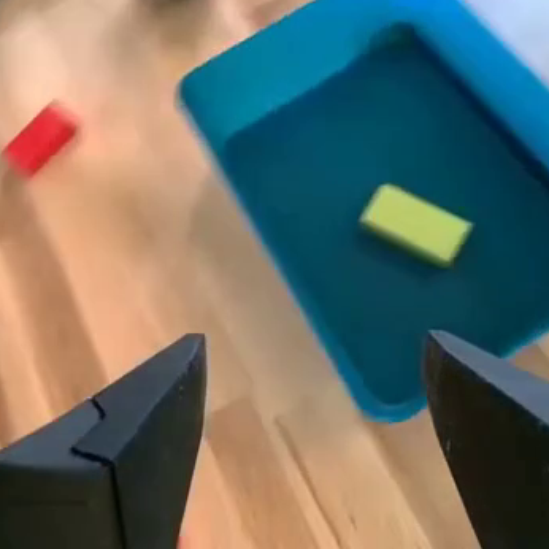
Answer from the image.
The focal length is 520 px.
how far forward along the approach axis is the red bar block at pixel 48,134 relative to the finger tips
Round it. 0.33 m.
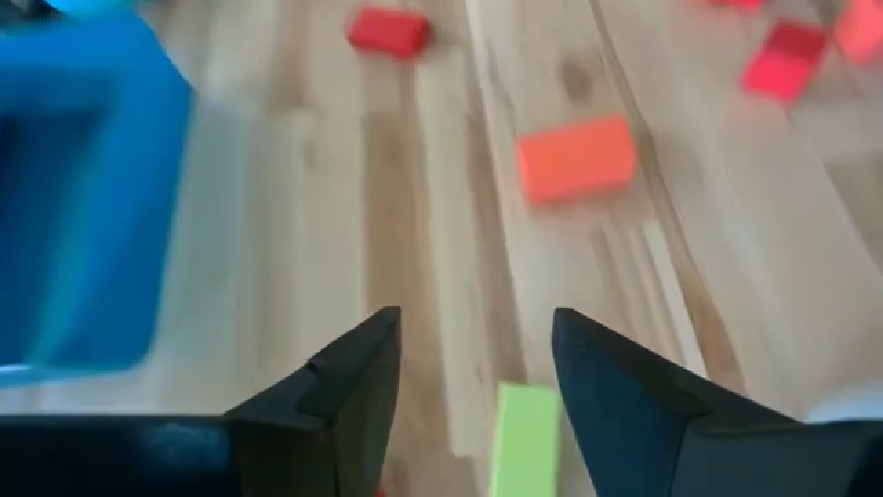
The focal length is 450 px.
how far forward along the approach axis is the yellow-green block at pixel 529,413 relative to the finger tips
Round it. 0.08 m.
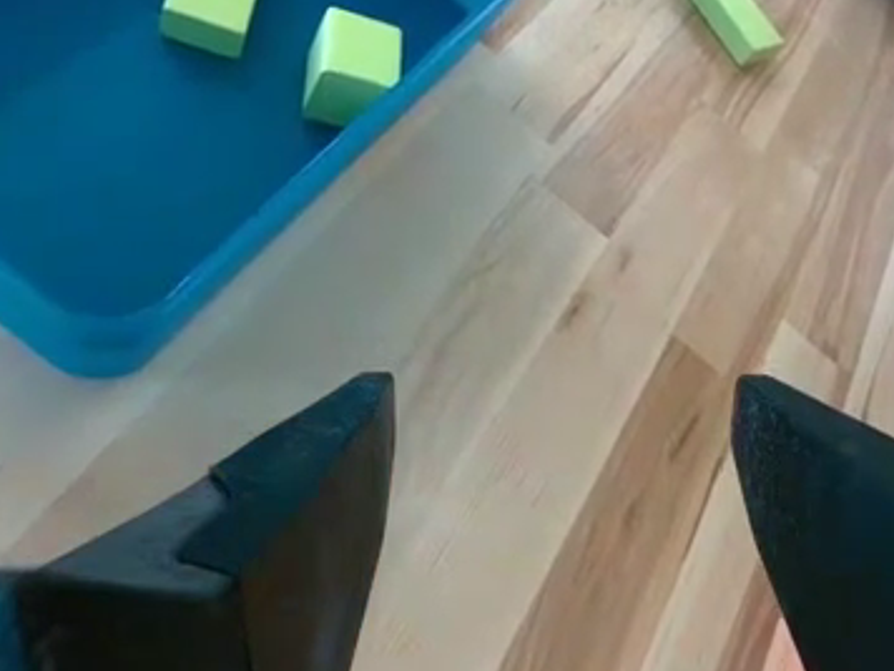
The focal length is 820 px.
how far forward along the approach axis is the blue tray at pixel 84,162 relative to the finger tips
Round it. 0.17 m.
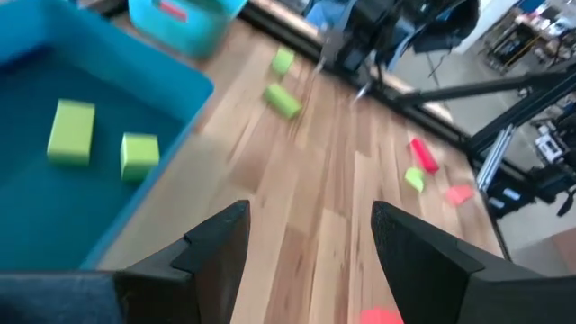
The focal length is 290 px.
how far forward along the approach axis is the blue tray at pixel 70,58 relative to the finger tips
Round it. 0.24 m.
